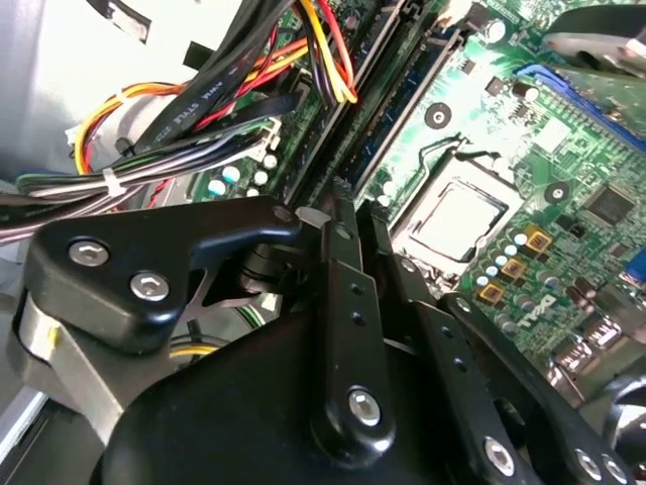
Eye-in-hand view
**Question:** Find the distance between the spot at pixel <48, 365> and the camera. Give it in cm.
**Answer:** about 7.6 cm

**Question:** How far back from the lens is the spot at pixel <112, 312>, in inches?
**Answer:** about 2.6 in

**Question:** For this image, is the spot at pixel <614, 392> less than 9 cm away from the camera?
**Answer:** no

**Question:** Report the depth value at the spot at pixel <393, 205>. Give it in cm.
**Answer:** about 19.6 cm

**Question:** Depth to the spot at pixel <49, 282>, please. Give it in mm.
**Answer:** about 66 mm

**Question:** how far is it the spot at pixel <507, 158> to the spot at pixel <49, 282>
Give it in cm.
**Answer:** about 18.4 cm

